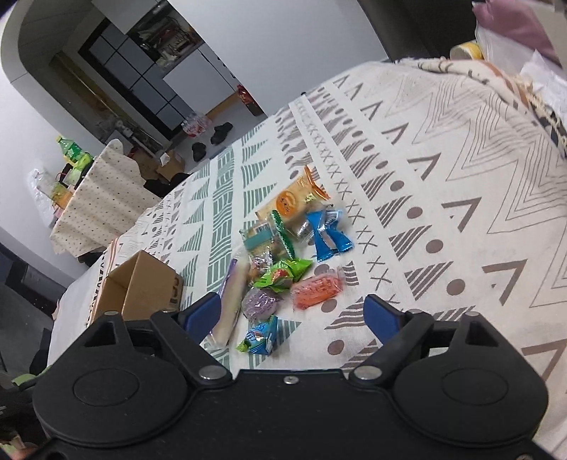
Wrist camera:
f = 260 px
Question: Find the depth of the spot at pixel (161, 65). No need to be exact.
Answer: 216 cm

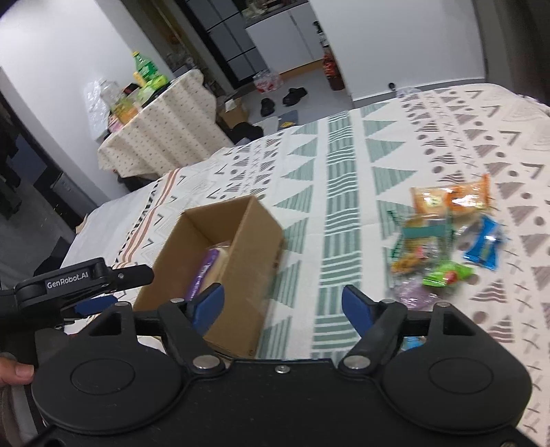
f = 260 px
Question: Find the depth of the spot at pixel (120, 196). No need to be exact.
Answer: 158 cm

